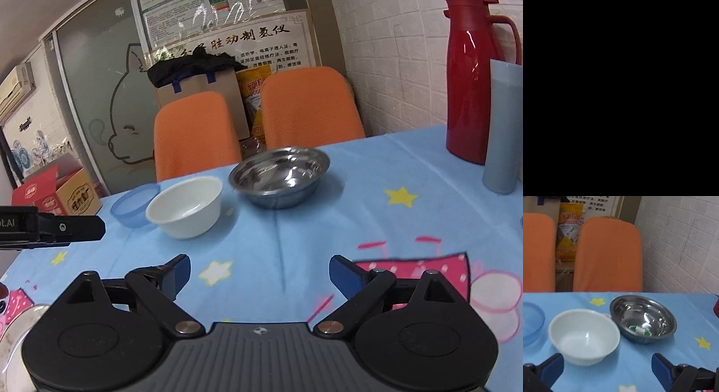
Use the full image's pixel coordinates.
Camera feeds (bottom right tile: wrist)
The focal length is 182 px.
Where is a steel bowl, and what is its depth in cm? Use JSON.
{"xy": [643, 319], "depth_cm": 39.7}
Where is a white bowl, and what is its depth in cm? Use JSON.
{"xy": [584, 336], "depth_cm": 32.8}
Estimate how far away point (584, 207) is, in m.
1.09
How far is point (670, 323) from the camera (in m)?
0.37
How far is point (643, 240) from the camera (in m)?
1.17
